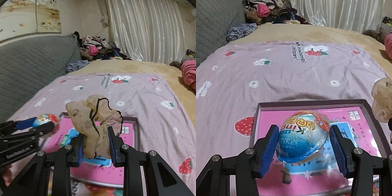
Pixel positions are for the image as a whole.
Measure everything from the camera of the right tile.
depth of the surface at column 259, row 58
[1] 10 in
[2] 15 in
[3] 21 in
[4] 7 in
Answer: 3
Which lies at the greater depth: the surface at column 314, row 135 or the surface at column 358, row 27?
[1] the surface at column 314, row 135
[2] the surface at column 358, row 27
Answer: 2
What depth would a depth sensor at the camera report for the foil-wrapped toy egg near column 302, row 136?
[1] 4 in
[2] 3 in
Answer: 1
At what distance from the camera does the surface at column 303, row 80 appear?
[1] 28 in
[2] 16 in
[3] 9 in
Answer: 2
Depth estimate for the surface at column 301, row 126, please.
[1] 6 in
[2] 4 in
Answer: 2
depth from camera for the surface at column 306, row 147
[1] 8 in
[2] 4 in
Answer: 2
